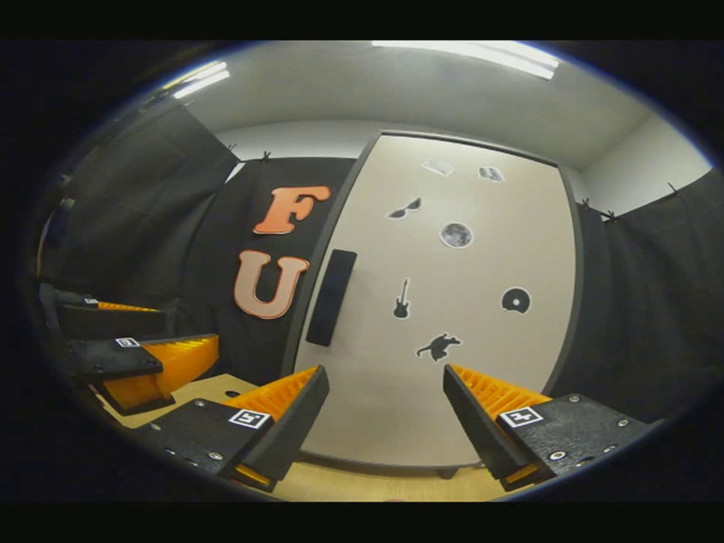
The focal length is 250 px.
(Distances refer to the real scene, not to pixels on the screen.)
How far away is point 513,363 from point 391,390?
0.167 m

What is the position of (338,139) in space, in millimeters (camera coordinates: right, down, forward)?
(-184, -1022, 1425)

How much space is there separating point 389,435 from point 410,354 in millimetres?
139

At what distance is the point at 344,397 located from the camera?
278 millimetres

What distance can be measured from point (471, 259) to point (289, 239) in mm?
764

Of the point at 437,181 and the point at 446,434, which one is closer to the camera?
the point at 446,434

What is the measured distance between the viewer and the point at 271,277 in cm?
89.6

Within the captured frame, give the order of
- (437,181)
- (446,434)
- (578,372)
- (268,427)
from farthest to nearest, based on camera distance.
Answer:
1. (578,372)
2. (437,181)
3. (446,434)
4. (268,427)

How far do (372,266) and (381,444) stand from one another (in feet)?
0.940

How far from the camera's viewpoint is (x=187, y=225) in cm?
75.6

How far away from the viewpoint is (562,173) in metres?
0.295

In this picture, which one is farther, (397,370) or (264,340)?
(264,340)

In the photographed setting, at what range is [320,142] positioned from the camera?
4.622ft

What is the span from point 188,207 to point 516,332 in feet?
3.640

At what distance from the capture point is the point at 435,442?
0.238 meters

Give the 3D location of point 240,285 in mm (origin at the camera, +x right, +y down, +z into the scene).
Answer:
(-489, 60, 883)

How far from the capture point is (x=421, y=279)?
30.2cm

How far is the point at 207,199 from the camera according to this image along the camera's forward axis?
837 millimetres

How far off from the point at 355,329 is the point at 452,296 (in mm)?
132

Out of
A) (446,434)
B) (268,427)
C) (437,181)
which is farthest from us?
(437,181)

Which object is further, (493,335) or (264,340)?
(264,340)

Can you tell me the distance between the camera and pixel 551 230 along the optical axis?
0.911ft

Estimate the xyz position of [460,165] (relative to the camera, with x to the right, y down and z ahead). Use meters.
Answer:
(0.161, -0.205, 0.345)
